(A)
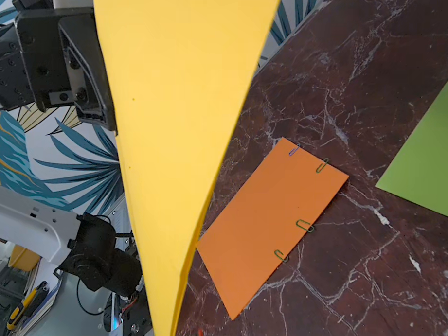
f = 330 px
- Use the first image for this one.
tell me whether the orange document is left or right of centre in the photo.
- Right
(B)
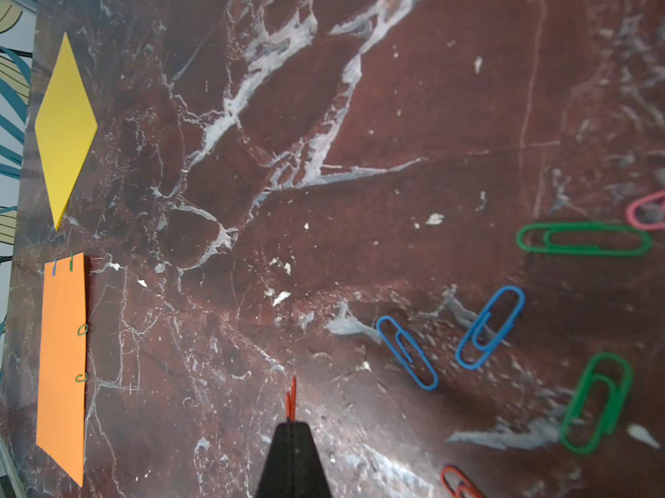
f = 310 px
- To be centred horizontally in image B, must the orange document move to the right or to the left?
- Right
